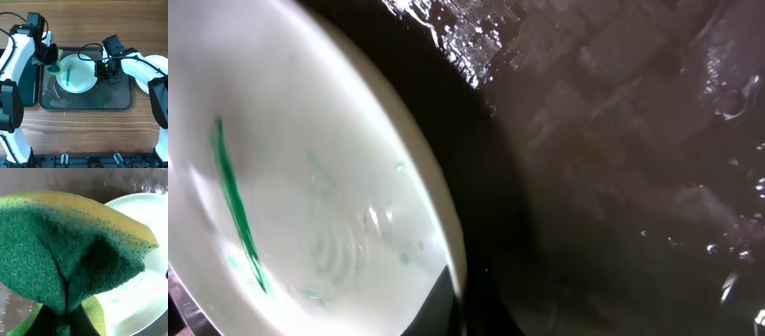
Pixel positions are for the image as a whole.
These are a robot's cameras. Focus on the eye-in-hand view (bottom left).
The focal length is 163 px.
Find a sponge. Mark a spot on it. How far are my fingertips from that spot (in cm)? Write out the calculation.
Where the fingertips would meet: pixel (61, 303), depth ≈ 9.5 cm
Sponge: pixel (58, 250), depth ≈ 7.0 cm
Forward = object depth - fingertip depth = 7.0 - 9.5 = -2.5 cm
Right of the fingertips ≈ -0.1 cm
Down from the fingertips ≈ -3.2 cm
Distance = √(forward² + right² + down²) = √((-2.5)² + (-0.1)² + (-3.2)²) = 4.1 cm
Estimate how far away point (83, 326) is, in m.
0.061
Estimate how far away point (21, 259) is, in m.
0.072
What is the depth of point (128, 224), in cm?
6.9
